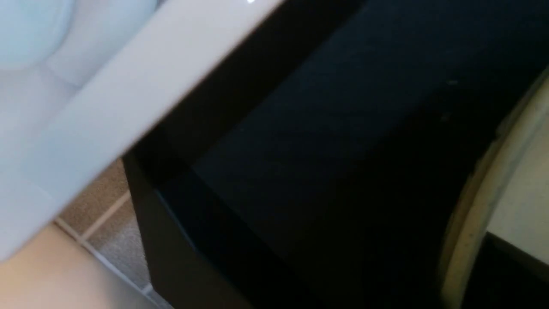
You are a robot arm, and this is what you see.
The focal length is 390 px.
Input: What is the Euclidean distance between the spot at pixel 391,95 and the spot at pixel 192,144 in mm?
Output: 98 millimeters
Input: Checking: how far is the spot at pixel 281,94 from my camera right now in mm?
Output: 182 millimeters
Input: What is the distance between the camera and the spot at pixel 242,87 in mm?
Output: 181 millimeters
